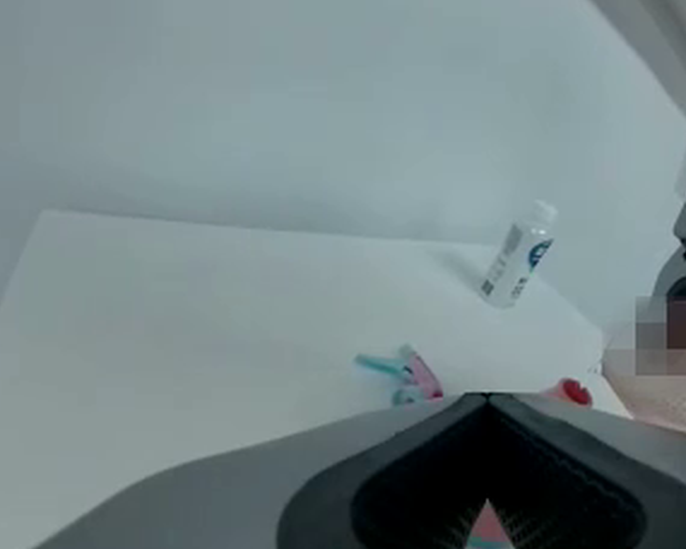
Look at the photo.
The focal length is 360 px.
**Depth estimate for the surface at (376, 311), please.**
46.2 centimetres

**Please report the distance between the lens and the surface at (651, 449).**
6.0 centimetres

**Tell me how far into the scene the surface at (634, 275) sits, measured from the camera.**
125.6 centimetres

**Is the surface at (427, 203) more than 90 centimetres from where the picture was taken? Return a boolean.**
false

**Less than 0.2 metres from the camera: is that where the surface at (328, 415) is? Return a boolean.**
false

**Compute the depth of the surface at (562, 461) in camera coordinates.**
7.1 centimetres

